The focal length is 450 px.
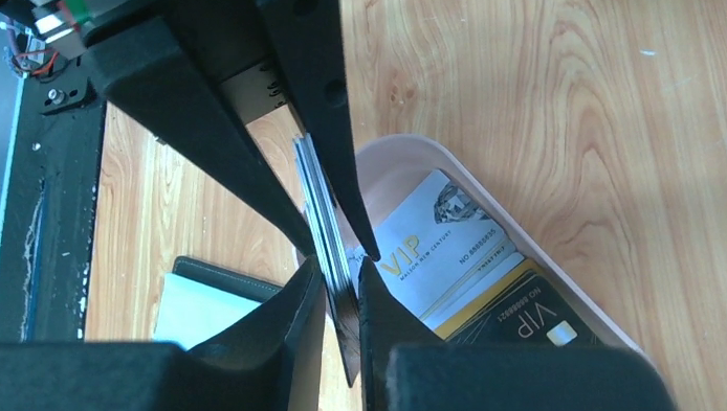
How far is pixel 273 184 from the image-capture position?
0.492 feet

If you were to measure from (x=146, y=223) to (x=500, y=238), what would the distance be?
0.879ft

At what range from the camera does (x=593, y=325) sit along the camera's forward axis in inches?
8.07

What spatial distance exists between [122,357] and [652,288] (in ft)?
0.783

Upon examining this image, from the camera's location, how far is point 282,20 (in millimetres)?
110

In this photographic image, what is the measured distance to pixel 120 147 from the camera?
38.2cm

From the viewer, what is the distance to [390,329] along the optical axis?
0.280 feet

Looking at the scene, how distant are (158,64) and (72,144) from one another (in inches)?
14.83

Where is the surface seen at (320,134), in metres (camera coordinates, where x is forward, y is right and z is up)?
(0.145, -0.014, 0.023)

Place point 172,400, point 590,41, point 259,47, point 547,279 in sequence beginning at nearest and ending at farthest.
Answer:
1. point 172,400
2. point 259,47
3. point 547,279
4. point 590,41

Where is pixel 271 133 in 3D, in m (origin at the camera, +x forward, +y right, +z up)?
(0.322, -0.066, 0.052)

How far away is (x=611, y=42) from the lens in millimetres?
244

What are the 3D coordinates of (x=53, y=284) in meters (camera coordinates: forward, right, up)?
(0.378, -0.264, -0.068)

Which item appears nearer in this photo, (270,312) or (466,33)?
(270,312)

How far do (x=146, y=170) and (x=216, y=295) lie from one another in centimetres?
13.7

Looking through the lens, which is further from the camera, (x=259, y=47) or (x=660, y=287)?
(x=660, y=287)

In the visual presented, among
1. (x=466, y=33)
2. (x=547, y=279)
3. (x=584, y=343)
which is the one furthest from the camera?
(x=466, y=33)

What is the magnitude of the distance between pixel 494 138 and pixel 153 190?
26.2 cm

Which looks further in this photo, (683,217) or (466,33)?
(466,33)

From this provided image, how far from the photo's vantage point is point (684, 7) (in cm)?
23.4

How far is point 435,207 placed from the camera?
0.832 ft

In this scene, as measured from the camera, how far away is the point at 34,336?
0.374 metres

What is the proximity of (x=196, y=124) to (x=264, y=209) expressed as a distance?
0.041 metres
